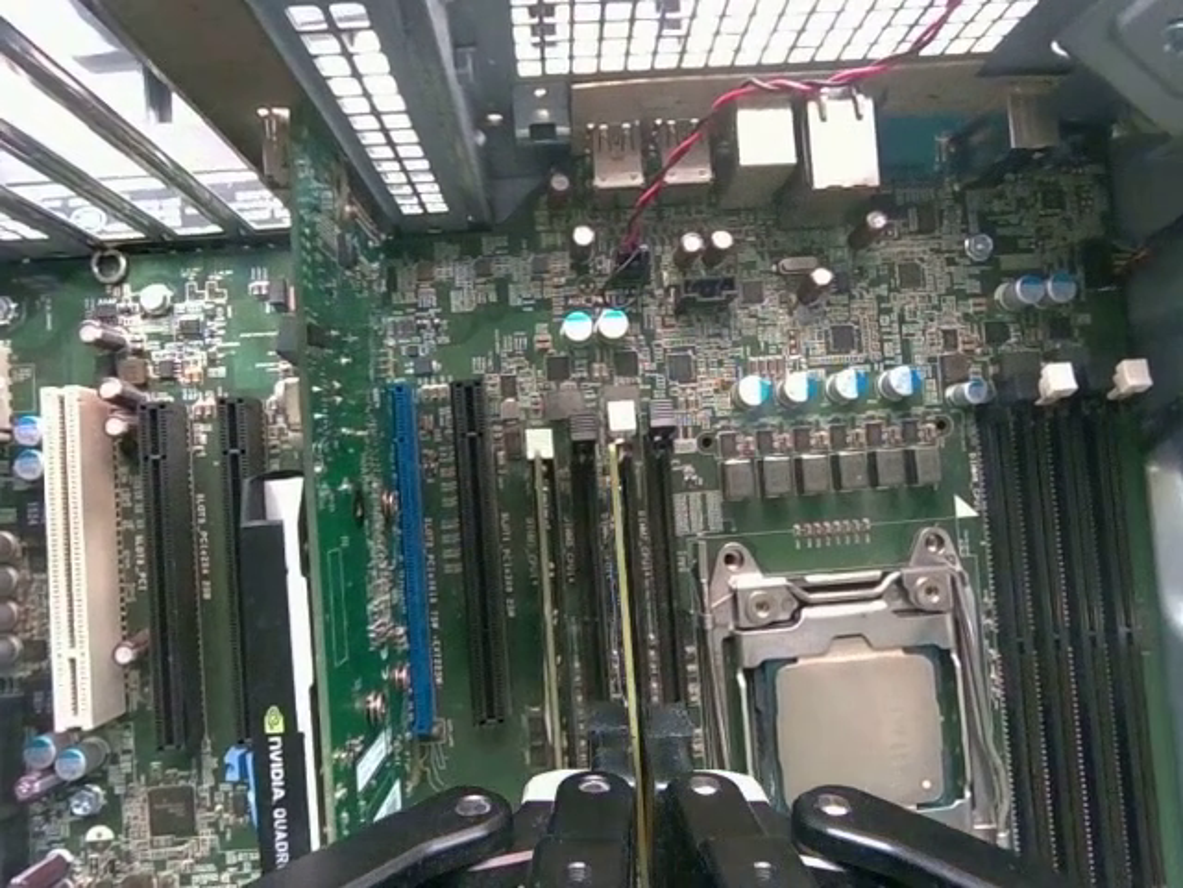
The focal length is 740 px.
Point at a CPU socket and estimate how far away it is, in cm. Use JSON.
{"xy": [862, 715], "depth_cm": 19.2}
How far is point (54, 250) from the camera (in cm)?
19.3
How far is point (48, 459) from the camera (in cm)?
18.1
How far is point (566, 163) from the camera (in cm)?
19.6
